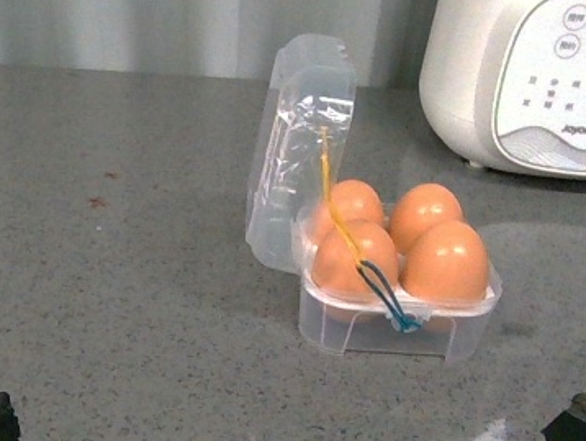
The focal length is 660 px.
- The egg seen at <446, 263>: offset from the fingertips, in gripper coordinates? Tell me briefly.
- Shift 3.8 inches right, 3.1 inches down and 7.7 inches forward.
